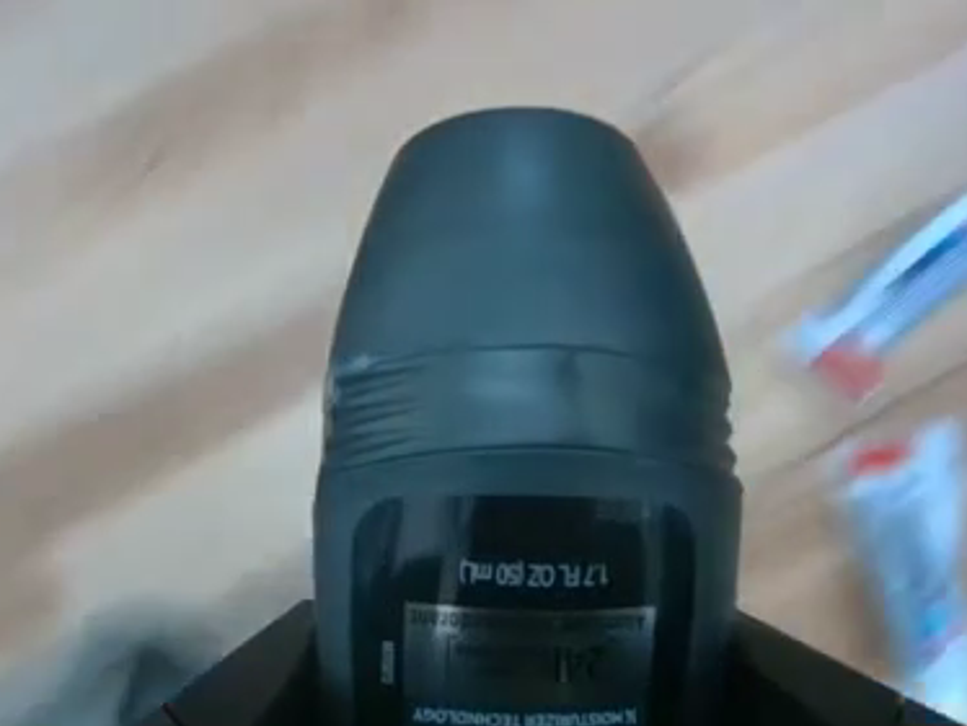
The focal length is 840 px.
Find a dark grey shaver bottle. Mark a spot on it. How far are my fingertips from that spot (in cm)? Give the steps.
Where the fingertips would meet: pixel (512, 619), depth ≈ 11.0 cm
Dark grey shaver bottle: pixel (528, 502), depth ≈ 7.3 cm
Forward = object depth − fingertip depth = 7.3 − 11.0 = -3.7 cm
Right of the fingertips ≈ -0.2 cm
Down from the fingertips ≈ -1.6 cm
Distance = √(forward² + right² + down²) = √((-3.7)² + (-0.2)² + (-1.6)²) = 4.0 cm
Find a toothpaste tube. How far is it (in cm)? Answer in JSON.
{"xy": [903, 494], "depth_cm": 28.1}
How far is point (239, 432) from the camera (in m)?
0.289
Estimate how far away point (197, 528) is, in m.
0.286
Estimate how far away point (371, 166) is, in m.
0.297
